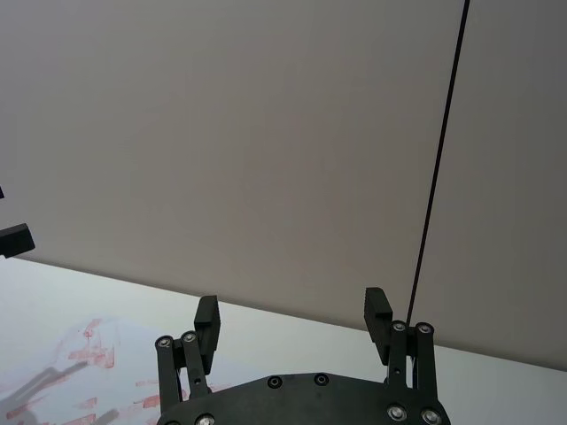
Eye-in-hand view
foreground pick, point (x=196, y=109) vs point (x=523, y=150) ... point (x=523, y=150)
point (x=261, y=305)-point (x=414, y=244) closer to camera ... point (x=414, y=244)
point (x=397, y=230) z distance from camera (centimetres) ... 39
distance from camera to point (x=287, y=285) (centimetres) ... 46
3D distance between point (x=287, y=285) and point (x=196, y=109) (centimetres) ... 25
